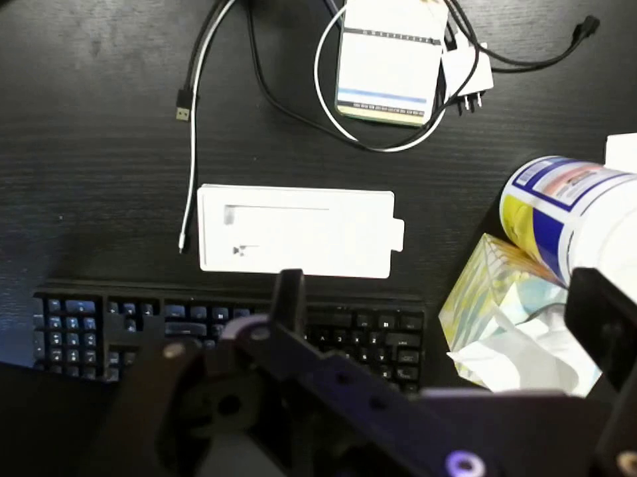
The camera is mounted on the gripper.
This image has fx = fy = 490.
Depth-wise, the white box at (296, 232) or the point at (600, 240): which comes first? The point at (600, 240).
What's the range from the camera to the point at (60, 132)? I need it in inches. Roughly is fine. Around 21in.
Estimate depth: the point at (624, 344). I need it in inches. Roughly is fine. Around 5in.
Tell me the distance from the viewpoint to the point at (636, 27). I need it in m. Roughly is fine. Around 0.46m.
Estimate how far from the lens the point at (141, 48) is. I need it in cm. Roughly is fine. Around 51cm.
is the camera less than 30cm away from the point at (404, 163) No.
